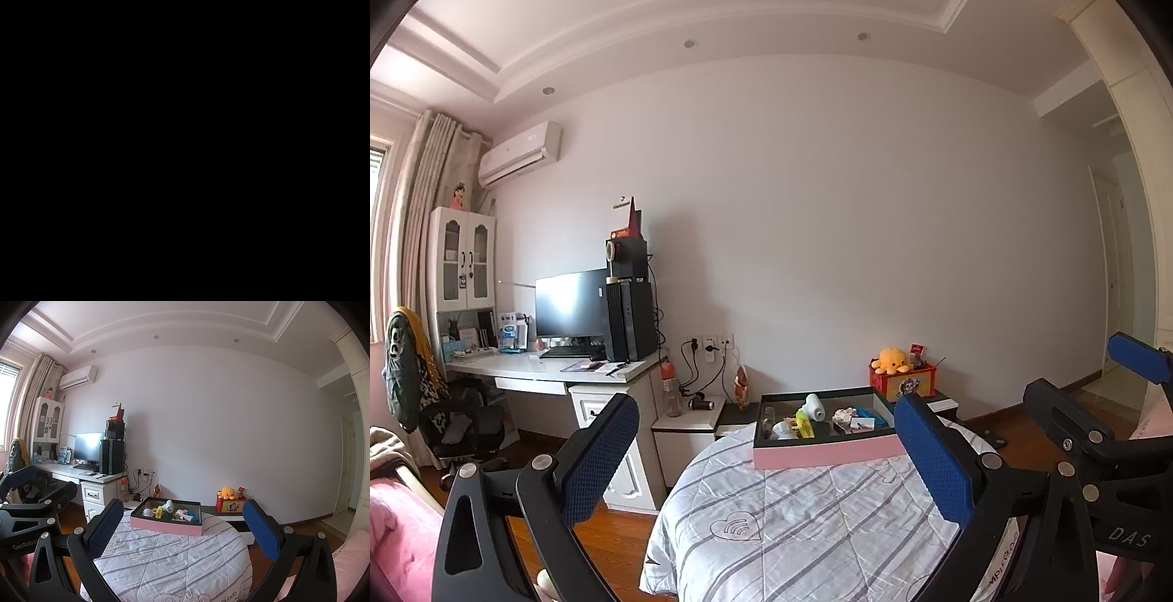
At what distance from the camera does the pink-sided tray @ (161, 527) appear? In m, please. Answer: 0.49 metres
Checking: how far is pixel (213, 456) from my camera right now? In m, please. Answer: 1.59 metres
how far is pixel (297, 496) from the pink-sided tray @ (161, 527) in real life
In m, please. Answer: 2.07 metres
